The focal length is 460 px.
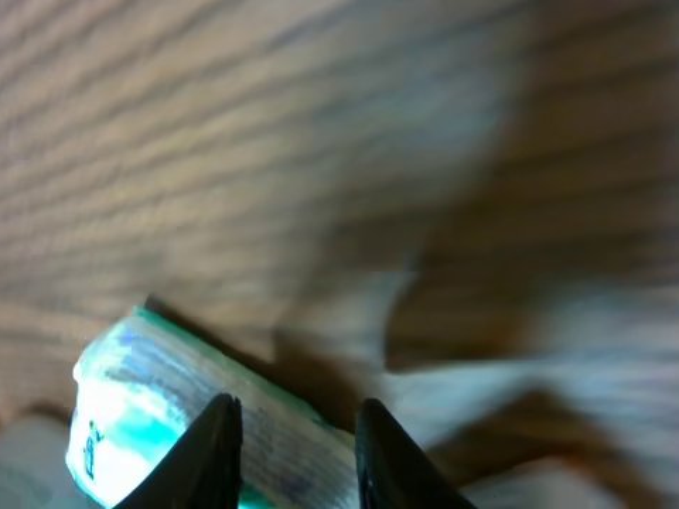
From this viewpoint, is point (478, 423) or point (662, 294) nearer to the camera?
point (662, 294)

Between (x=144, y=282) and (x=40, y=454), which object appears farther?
(x=40, y=454)

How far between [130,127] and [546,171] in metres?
0.087

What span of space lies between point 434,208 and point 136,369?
78 millimetres

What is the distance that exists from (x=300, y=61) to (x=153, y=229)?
5.6 centimetres

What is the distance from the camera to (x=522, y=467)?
10.4 cm

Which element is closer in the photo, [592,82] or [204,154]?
[592,82]

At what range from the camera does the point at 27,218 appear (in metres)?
0.126

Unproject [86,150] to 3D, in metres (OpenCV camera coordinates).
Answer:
(-0.062, -0.026, 0.109)

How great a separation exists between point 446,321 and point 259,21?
0.225 feet

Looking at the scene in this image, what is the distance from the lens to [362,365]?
108mm

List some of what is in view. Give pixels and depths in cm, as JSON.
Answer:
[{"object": "teal packet", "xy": [136, 389], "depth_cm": 10.5}]

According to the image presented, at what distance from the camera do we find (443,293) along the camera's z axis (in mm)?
94

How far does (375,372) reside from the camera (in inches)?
4.22

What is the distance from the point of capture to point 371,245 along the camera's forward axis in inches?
3.72

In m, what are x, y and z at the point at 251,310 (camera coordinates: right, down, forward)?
(-0.022, 0.014, 0.112)

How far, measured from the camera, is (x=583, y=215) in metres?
0.080

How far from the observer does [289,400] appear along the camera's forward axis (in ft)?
0.375
